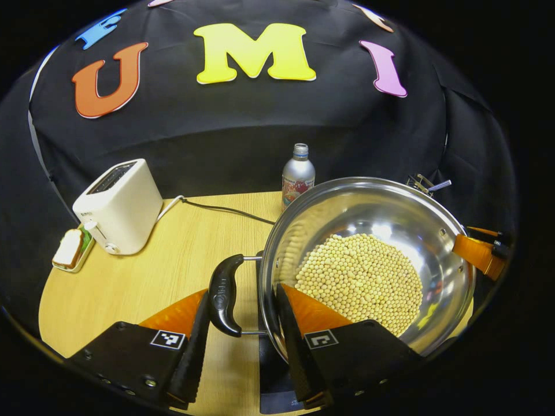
Is the bottle near (298, 174) farther from the camera than the steel pot near (378, 210), or is it the other way around?
Answer:
the bottle
Could you estimate how far pixel (112, 113) is from the camera? Roughly is fine. Write numbers in words.
Answer:
twelve inches
what is distance of the white toaster near (121, 205) to the camera
Roughly is fine. Write numbers in words.
Answer:
ten inches
Which is nearer to us in this shot, pixel (269, 326) or pixel (232, 213)?
Answer:
pixel (269, 326)
How far is the steel pot near (378, 210) to the bottle near (298, 174)? Roughly is fine. Write numbers in words.
Answer:
six inches
From the camera, how far is pixel (376, 303)? Roughly is fine. Write numbers in words.
Answer:
seven inches
